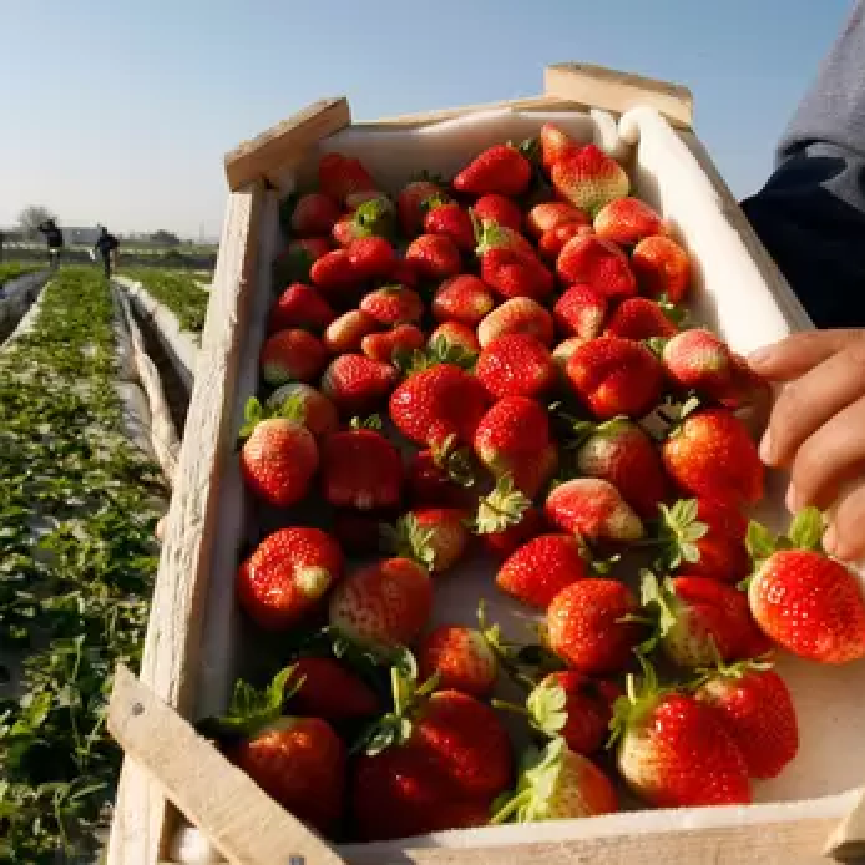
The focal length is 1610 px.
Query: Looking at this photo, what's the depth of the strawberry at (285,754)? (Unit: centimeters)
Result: 47.1
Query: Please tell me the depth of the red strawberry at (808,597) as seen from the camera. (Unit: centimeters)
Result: 51.8
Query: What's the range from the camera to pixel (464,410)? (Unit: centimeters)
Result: 61.9
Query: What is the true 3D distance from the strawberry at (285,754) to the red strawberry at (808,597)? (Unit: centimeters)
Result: 17.2
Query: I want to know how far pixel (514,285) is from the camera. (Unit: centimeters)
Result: 70.0
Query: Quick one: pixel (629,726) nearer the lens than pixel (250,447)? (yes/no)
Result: yes
